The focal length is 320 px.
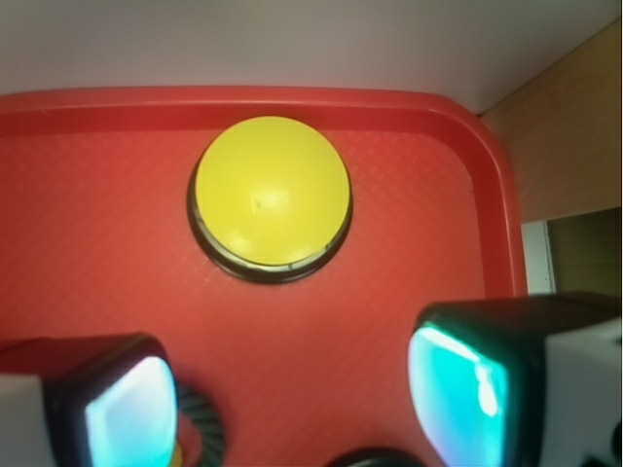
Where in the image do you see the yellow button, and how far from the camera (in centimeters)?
[270, 192], 14.1 centimeters

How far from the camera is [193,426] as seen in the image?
0.514 ft

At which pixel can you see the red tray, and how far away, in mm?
(97, 273), 164 mm

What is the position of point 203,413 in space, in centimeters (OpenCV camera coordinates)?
(-4.4, 8.5, 15.1)

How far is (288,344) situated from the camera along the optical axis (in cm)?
17.1

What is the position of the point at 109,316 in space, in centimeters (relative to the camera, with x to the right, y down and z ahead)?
(-9.7, 4.1, 16.2)

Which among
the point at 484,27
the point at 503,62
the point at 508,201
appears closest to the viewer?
the point at 484,27

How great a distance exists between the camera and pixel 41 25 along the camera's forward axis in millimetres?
119

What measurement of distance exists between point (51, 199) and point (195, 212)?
0.088 meters

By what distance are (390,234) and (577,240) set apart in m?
0.126

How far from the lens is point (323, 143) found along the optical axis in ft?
0.495

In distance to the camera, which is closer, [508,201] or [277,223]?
[277,223]

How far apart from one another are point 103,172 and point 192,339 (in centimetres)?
10.2

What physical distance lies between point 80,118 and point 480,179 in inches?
9.15

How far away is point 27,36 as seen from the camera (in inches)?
4.84

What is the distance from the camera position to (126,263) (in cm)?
16.6

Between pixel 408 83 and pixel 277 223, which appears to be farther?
pixel 408 83

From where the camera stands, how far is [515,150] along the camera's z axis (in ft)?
0.595

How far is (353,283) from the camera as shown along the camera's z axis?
0.587ft
